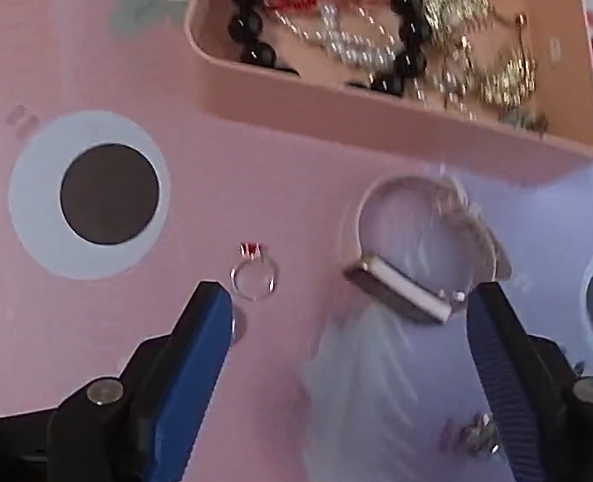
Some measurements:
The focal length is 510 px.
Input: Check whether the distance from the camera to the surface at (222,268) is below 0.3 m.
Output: yes
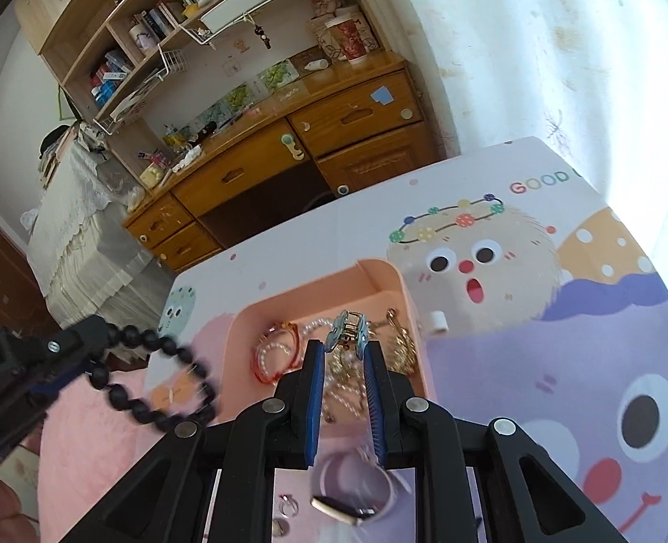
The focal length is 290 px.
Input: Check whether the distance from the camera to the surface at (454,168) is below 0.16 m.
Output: no
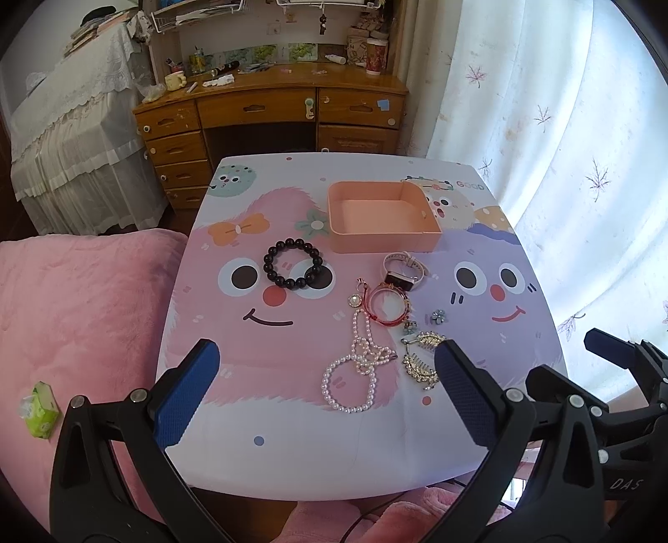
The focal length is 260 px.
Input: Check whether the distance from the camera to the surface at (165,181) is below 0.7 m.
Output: no
